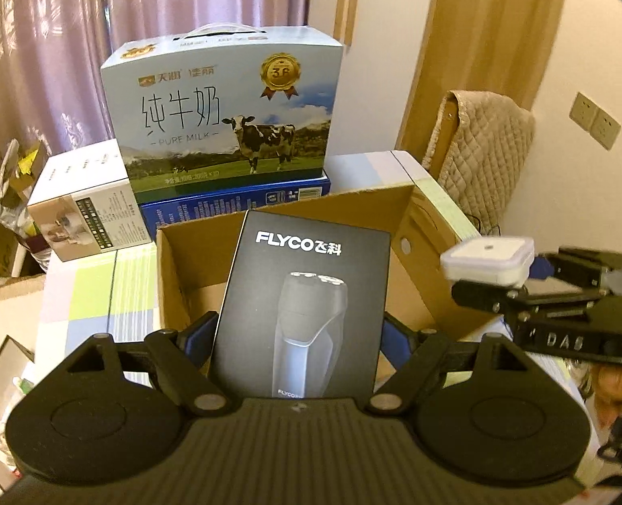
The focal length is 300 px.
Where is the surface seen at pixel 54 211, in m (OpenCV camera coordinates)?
(-0.366, -0.056, 0.308)

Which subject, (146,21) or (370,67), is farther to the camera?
(146,21)

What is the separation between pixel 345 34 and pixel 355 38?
4.2 centimetres

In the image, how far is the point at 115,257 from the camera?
408mm

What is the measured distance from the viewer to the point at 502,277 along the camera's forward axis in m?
0.157

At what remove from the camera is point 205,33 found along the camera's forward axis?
0.883 feet

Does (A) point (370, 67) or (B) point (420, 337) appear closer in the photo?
(B) point (420, 337)

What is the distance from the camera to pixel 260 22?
3.193ft

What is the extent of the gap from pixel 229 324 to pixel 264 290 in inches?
0.87

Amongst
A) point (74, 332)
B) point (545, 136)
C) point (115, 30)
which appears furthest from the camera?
point (115, 30)

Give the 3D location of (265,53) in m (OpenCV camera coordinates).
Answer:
(-0.047, -0.212, 0.267)

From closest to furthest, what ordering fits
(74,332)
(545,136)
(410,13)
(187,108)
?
(187,108) < (74,332) < (410,13) < (545,136)

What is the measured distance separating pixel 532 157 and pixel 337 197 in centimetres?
82.9

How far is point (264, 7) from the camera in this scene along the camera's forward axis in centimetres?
91.4

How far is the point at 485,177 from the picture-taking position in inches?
29.75

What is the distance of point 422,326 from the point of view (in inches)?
15.60

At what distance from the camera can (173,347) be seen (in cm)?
8.6

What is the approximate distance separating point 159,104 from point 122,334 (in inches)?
11.60

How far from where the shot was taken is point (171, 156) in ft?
1.071

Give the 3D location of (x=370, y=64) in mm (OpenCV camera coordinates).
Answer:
(168, -512, 696)

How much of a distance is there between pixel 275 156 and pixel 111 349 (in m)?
0.343

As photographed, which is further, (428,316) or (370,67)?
(370,67)

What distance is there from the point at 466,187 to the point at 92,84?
150.6 cm
